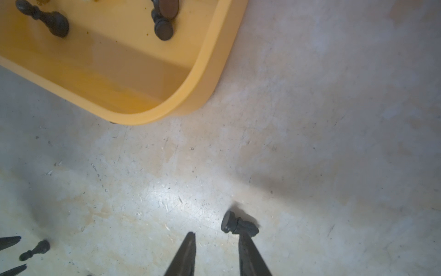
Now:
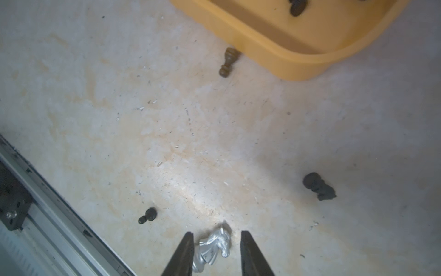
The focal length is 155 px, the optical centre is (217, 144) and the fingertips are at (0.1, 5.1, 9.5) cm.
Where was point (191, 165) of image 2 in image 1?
[113, 224]
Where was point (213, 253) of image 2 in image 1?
out of view
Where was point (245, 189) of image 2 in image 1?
[170, 239]
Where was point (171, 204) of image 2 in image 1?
[105, 269]
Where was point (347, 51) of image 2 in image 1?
[180, 95]
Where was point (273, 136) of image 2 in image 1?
[184, 176]
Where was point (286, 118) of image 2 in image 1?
[191, 154]
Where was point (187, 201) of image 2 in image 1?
[119, 263]
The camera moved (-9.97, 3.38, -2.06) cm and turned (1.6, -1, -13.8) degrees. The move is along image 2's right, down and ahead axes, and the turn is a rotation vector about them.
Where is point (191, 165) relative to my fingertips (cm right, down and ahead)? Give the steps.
In image 1: (113, 224)
Lens distortion: small
With the camera's turn undone = (113, 224) rotated by (-1.6, 1, 13.8) degrees = (99, 201)
Parallax in x = 99 − 191 = -92 px
Pixels from centre = 99 − 217 = -118 px
Depth = (focal length × move right − pixels from centre × move ahead) ÷ parallax = (155 × (-9.97) − (-118) × (-2.06)) ÷ (-92) = (-1545.35 − 243.08) ÷ (-92) = -1788.43 ÷ (-92) = 19.4 cm
Right of the camera = (x − centre x) × depth ÷ focal length = (191 − 217) × 19.4 ÷ 155 = -3.3 cm
Down from the camera = (y − centre y) × depth ÷ focal length = (165 − 144) × 19.4 ÷ 155 = 2.6 cm
From the fingertips = (right, down, depth) − fingertips = (-3.3, 2.6, 19.4) − (0.1, 5.1, 9.5) = (-3.4, -2.5, 9.9) cm
Between the fingers? no
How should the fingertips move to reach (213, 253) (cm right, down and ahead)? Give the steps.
In image 1: out of view, so can't triangulate
Depth by eye ≈ 17.4 cm
Right of the camera ≈ -0.5 cm
Down from the camera ≈ 11.4 cm
From the fingertips = (right, down, depth) − fingertips = (-0.5, 11.4, 17.4) − (0.1, 5.1, 9.5) = (-0.6, 6.3, 7.9) cm
Between the fingers? no
